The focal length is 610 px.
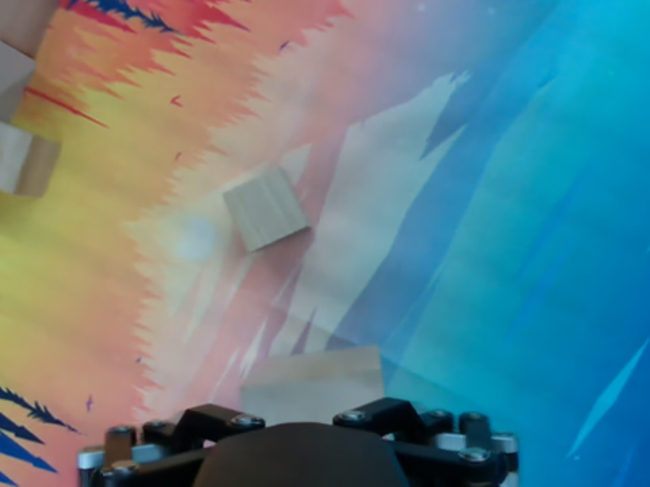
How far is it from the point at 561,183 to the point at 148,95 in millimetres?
209

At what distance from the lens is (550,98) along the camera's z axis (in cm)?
29.9

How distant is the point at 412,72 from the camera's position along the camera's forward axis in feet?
0.994

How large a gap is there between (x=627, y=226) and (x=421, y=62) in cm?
12.6

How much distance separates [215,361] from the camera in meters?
0.311

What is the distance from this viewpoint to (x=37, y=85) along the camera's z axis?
1.035ft

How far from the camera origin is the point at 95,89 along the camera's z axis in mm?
313

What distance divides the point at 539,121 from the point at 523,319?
96 mm

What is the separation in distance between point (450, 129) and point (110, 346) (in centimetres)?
20.5

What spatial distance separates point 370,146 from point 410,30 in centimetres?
5.9

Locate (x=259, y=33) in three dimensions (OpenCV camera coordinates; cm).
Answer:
(-3.3, -10.5, 30.8)

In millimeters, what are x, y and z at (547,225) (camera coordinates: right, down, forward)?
(107, -9, 300)

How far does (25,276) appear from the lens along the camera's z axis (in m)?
0.317

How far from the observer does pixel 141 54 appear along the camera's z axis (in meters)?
0.312

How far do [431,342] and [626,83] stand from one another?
0.154 metres

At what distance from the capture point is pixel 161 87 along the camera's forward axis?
1.021ft

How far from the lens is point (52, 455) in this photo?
31.7 cm

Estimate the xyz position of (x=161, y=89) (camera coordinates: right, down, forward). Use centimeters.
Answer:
(-8.3, -7.8, 31.1)
